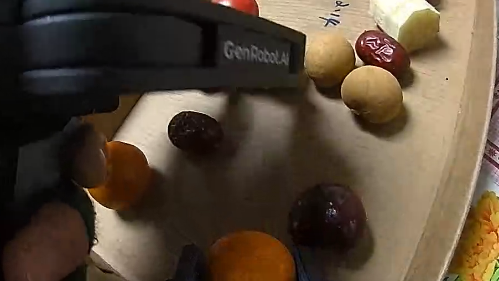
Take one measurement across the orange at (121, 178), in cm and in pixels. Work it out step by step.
Real size ≈ 3.5 cm
Edge pixels: (111, 208), (134, 145)
Size in the image = √((134 − 111)² + (208 − 145)²) = 67 px
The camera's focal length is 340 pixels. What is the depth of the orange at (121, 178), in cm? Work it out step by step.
Depth = focal length × real size / size in the image = 340 × 3.5 / 67 = 17.8 cm
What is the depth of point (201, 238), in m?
0.16
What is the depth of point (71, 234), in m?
0.08
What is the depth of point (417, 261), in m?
0.11
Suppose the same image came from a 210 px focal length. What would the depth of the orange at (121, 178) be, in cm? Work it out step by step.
Depth = focal length × real size / size in the image = 210 × 3.5 / 67 = 11.0 cm
